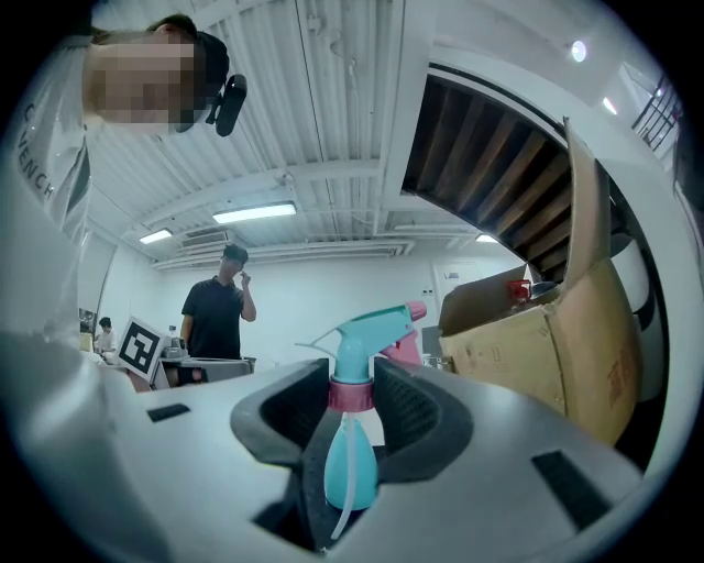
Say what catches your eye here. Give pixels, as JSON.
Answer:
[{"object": "person", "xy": [219, 312]}]

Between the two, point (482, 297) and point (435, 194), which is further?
point (435, 194)

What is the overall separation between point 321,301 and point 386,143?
2.314m

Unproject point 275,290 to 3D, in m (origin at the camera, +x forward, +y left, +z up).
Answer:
(2.774, 1.343, -0.193)

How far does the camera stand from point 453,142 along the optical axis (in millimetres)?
1125

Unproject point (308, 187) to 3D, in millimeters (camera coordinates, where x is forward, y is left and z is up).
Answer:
(1881, 538, 1155)

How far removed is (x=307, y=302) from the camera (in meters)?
2.701

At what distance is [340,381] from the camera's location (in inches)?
3.75

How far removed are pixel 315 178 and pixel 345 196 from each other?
555mm

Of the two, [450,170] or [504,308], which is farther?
[450,170]

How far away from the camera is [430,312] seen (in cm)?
260.5

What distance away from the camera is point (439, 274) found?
280.2 centimetres

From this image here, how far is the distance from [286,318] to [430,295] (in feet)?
8.118

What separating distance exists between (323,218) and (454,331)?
2363 mm

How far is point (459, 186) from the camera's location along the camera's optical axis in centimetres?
146.6

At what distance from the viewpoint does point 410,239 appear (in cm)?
257.2

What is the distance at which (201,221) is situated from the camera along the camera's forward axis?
2142 millimetres

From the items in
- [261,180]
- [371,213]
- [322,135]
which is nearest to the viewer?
[322,135]
